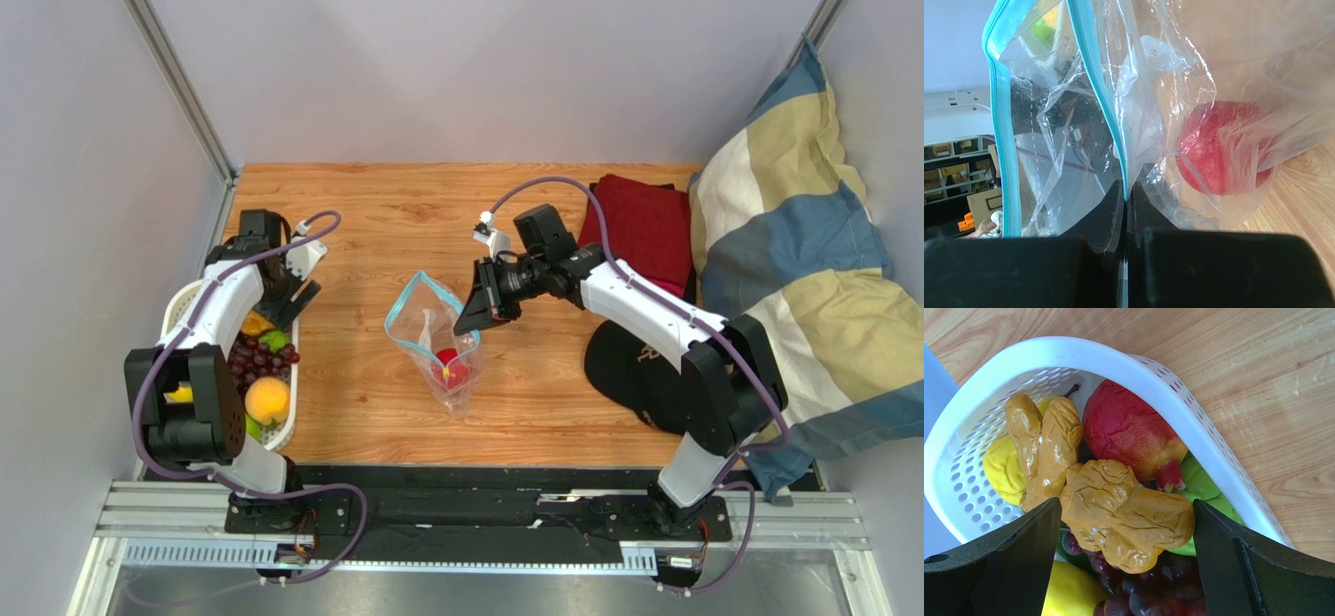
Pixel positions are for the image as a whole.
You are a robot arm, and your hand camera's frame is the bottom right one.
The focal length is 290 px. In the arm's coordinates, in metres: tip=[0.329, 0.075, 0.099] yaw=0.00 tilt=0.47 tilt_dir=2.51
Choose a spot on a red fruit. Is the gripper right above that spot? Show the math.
Red fruit: pixel (1126, 427)
Spot straight below the gripper: (1126, 505)
Error right in the picture ≈ -0.009 m
Error up in the picture ≈ 0.034 m
Picture right, in the arm's axes = (cos(yaw), sin(yaw)) = (cos(0.00), sin(0.00)) = (1.000, 0.000)
Picture up, in the arm's axes = (-sin(yaw), cos(yaw)) = (0.000, 1.000)
Move = error right * picture right + error up * picture up = -0.009 * (1.000, 0.000) + 0.034 * (0.000, 1.000) = (-0.009, 0.034) m
New position = tip + move = (0.329, 0.075) + (-0.009, 0.034) = (0.320, 0.109) m
Length of the move = sqrt((-0.009)^2 + 0.034^2) = 0.035 m
Lined up (within 0.02 m)? 0.035 >= 0.02, so no
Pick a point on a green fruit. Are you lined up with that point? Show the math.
Green fruit: pixel (1202, 486)
Spot straight below the gripper: (1126, 505)
Error right in the picture ≈ 0.034 m
Error up in the picture ≈ -0.001 m
Picture right, in the arm's axes = (cos(yaw), sin(yaw)) = (cos(0.00), sin(0.00)) = (1.000, 0.000)
Picture up, in the arm's axes = (-sin(yaw), cos(yaw)) = (0.000, 1.000)
Move = error right * picture right + error up * picture up = 0.034 * (1.000, 0.000) + (-0.001) * (0.000, 1.000) = (0.034, -0.001) m
New position = tip + move = (0.329, 0.075) + (0.034, -0.001) = (0.363, 0.074) m
Length of the move = sqrt(0.034^2 + (-0.001)^2) = 0.034 m
Lined up (within 0.02 m)? 0.034 >= 0.02, so no
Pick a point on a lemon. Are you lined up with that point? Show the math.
Lemon: pixel (1070, 596)
Spot straight below the gripper: (1126, 505)
Error right in the picture ≈ -0.054 m
Error up in the picture ≈ -0.129 m
Picture right, in the arm's axes = (cos(yaw), sin(yaw)) = (cos(0.00), sin(0.00)) = (1.000, 0.000)
Picture up, in the arm's axes = (-sin(yaw), cos(yaw)) = (0.000, 1.000)
Move = error right * picture right + error up * picture up = -0.054 * (1.000, 0.000) + (-0.129) * (0.000, 1.000) = (-0.054, -0.129) m
New position = tip + move = (0.329, 0.075) + (-0.054, -0.129) = (0.275, -0.054) m
Length of the move = sqrt((-0.054)^2 + (-0.129)^2) = 0.140 m
Lined up (within 0.02 m)? 0.140 >= 0.02, so no
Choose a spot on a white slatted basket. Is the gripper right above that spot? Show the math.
White slatted basket: pixel (1041, 354)
Spot straight below the gripper: (1126, 505)
Error right in the picture ≈ -0.038 m
Error up in the picture ≈ 0.072 m
Picture right, in the arm's axes = (cos(yaw), sin(yaw)) = (cos(0.00), sin(0.00)) = (1.000, 0.000)
Picture up, in the arm's axes = (-sin(yaw), cos(yaw)) = (0.000, 1.000)
Move = error right * picture right + error up * picture up = -0.038 * (1.000, 0.000) + 0.072 * (0.000, 1.000) = (-0.038, 0.072) m
New position = tip + move = (0.329, 0.075) + (-0.038, 0.072) = (0.291, 0.147) m
Length of the move = sqrt((-0.038)^2 + 0.072^2) = 0.081 m
Lined up (within 0.02 m)? 0.081 >= 0.02, so no
